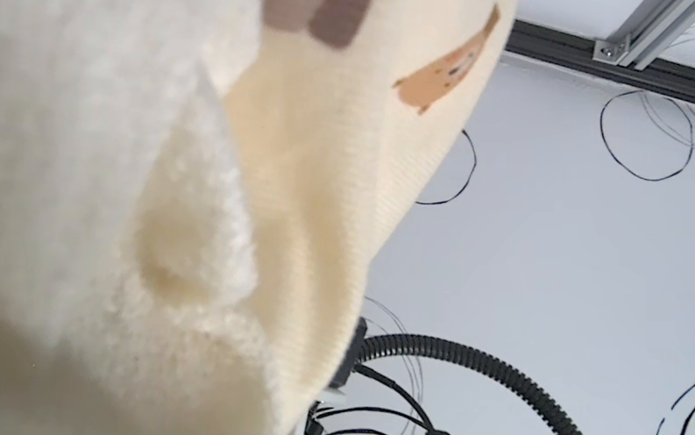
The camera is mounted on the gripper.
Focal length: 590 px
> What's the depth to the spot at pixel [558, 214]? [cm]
Looks like 81.9 centimeters.
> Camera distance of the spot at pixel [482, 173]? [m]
Roughly 0.817 meters from the viewpoint.
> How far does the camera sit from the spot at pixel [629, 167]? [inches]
I'd say 33.6 inches.
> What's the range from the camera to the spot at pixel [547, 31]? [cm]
It's 86.0 centimeters away.
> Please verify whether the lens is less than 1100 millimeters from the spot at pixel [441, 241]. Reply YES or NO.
YES
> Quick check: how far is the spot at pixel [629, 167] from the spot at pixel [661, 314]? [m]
About 0.178 meters apart.
